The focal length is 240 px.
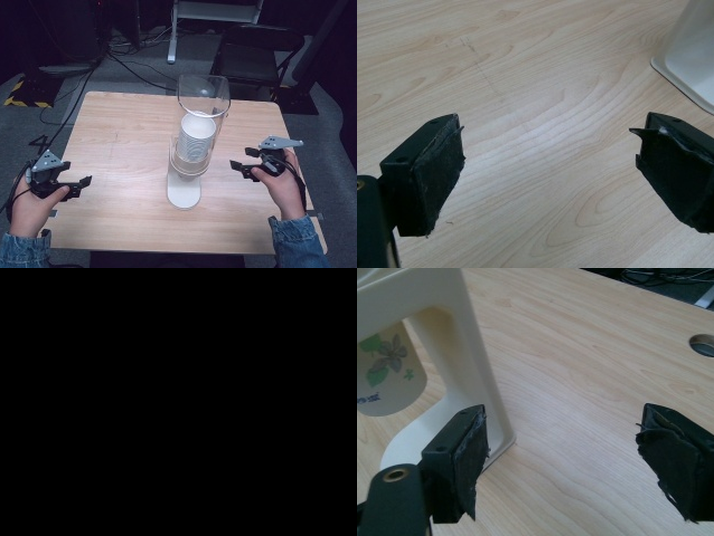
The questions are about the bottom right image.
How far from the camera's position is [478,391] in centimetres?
20.0

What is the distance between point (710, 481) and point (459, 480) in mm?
71

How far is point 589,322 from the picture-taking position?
38.0cm

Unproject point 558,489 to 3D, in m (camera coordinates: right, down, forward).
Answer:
(0.022, 0.083, 0.228)

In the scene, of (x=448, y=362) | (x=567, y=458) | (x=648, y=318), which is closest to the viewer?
(x=448, y=362)

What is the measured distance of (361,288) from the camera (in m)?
0.10

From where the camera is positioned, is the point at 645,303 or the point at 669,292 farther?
the point at 669,292

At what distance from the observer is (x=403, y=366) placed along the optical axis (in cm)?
15.3

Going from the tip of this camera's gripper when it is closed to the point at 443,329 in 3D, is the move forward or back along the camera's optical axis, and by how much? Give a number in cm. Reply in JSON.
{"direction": "forward", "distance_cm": 4.9}

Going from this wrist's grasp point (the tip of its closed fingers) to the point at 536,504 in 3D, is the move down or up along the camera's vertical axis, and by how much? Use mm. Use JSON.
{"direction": "down", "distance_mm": 87}

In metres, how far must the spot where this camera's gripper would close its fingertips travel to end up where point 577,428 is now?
0.16

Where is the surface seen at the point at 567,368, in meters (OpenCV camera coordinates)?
(0.043, -0.044, 0.323)

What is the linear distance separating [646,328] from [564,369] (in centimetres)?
15.1

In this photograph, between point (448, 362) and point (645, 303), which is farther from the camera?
point (645, 303)

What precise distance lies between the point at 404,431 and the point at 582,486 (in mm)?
199

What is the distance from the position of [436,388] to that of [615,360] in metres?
0.24

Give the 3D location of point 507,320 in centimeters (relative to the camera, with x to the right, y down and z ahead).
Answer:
(-4.7, -13.6, 40.3)

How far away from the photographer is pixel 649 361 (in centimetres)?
31.9

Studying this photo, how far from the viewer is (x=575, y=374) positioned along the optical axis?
0.32m

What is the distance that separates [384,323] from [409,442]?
181mm

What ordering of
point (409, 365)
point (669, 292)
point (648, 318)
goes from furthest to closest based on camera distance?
point (669, 292)
point (648, 318)
point (409, 365)

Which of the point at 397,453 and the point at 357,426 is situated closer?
the point at 397,453

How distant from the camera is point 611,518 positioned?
0.21 m

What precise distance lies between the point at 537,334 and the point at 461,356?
0.22 metres

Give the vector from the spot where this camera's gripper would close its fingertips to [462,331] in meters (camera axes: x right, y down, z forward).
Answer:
(-0.056, -0.049, 0.036)

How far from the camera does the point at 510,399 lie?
0.982 ft

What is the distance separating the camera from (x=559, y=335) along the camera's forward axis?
36.6 centimetres
